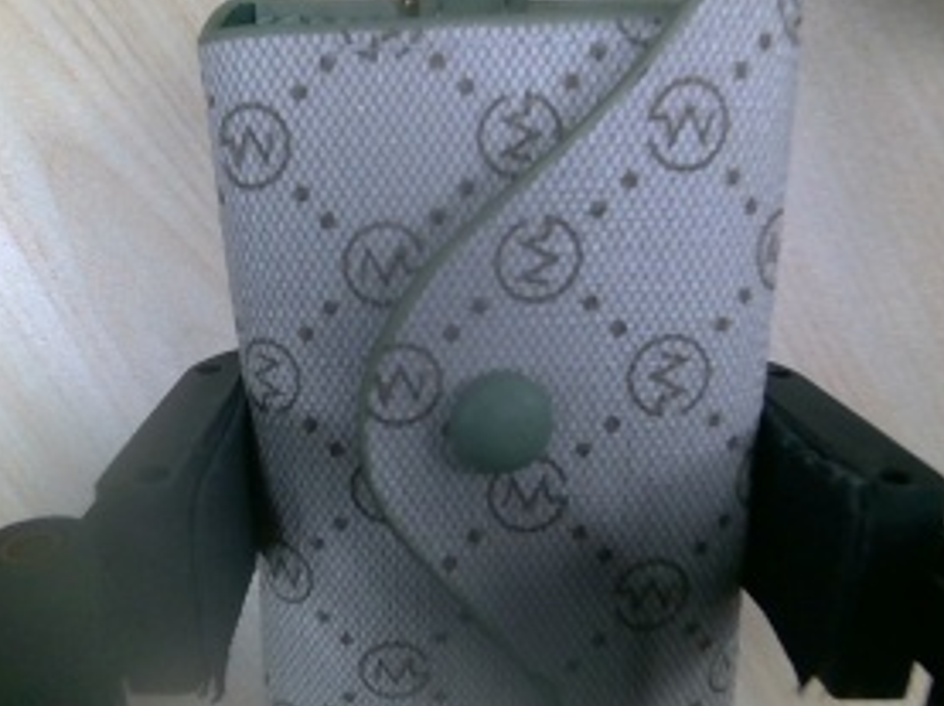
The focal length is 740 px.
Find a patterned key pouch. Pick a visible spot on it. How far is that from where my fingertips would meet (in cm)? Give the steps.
Where the fingertips would meet: at (476, 411), depth ~ 11.2 cm
Patterned key pouch: at (502, 158), depth ~ 7.0 cm
Forward = object depth - fingertip depth = 7.0 - 11.2 = -4.2 cm
Right of the fingertips ~ -0.1 cm
Down from the fingertips ~ -2.7 cm
Straight-line distance = sqrt(forward**2 + right**2 + down**2) = sqrt((-4.2)**2 + (-0.1)**2 + (-2.7)**2) = 5.0 cm
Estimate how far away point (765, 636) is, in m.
0.138
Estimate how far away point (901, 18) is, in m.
0.111
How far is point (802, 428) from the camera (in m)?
0.077
